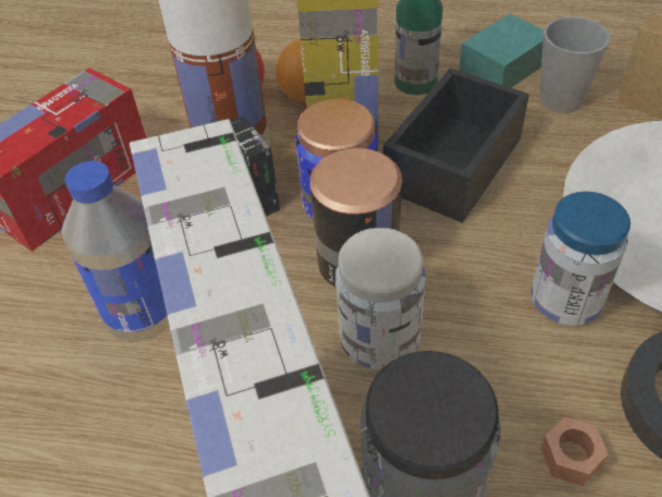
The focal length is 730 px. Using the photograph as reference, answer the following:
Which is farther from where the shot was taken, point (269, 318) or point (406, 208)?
point (406, 208)

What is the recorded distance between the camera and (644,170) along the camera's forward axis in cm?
71.8

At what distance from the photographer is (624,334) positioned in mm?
603

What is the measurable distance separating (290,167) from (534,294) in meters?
0.282

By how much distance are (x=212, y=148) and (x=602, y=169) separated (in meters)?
0.480

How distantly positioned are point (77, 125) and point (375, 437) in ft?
1.387

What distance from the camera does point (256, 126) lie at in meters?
0.712

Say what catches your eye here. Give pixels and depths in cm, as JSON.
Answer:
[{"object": "bottle", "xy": [418, 32], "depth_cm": 75.9}, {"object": "jar", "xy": [380, 297], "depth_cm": 51.8}, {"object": "cup", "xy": [570, 67], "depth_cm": 73.6}]

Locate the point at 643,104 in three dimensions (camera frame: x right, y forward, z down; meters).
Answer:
(0.338, 0.777, -0.156)

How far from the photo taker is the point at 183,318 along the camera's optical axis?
0.293 meters

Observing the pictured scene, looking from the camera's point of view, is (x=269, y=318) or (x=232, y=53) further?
(x=232, y=53)

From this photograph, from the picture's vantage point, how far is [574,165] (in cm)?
70.4

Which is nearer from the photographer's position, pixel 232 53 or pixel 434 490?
pixel 434 490

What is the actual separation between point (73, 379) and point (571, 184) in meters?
0.477

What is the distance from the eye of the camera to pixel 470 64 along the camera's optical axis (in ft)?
2.699

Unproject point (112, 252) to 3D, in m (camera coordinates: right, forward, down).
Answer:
(-0.159, 0.537, 0.003)

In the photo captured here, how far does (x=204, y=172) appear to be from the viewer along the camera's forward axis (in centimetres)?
34.7

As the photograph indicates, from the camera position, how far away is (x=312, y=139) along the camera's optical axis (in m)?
0.626
